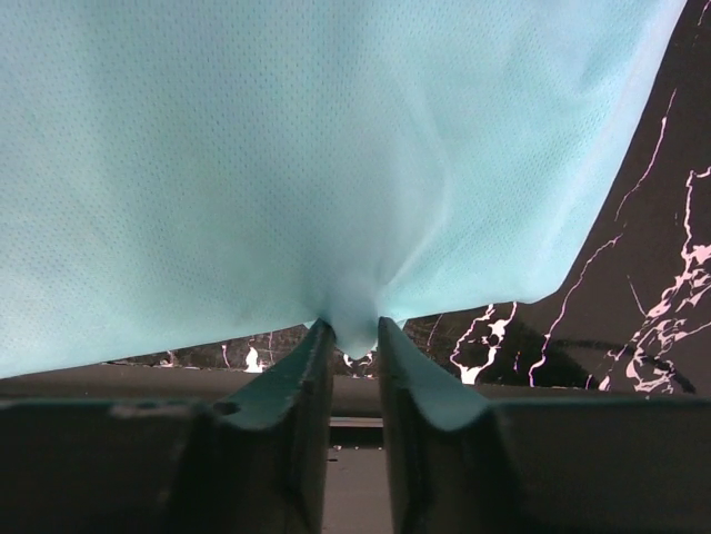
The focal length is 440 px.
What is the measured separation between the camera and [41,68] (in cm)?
11.1

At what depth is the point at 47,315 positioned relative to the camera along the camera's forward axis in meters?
0.138

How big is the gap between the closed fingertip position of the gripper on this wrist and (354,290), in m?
0.013

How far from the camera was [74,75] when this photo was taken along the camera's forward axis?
112mm

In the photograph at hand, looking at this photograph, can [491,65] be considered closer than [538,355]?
Yes

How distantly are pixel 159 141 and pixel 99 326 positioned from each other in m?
0.067

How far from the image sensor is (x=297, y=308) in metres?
0.158

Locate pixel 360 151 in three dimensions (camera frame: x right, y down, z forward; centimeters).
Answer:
(0.0, -3.8, 13.7)

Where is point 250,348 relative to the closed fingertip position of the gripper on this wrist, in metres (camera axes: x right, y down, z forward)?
(-0.045, 0.013, 0.037)

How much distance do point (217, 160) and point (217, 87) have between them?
0.020 meters

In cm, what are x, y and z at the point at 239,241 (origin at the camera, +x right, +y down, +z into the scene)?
(-3.9, -1.0, 14.1)

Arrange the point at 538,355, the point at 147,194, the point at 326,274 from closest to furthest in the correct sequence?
the point at 147,194
the point at 326,274
the point at 538,355

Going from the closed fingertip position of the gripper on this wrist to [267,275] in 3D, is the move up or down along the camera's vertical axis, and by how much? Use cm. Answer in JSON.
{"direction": "up", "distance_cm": 1.8}

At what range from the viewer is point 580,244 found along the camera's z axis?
0.180 m

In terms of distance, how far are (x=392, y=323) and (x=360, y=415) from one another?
0.096 meters

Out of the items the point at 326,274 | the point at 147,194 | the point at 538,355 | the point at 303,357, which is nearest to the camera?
the point at 303,357

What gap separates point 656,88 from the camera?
168 millimetres

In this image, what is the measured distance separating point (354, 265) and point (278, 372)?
63 mm

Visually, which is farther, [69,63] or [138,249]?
[138,249]

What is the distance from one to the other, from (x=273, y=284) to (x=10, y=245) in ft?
0.255

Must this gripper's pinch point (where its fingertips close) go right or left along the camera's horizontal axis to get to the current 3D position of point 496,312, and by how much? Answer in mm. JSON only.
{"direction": "right", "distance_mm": 65}

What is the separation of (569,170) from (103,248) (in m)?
0.158

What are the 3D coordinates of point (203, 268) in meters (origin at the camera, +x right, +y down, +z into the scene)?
(-0.051, -0.001, 0.142)

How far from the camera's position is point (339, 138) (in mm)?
134

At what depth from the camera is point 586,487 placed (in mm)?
30

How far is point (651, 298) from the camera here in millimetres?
217
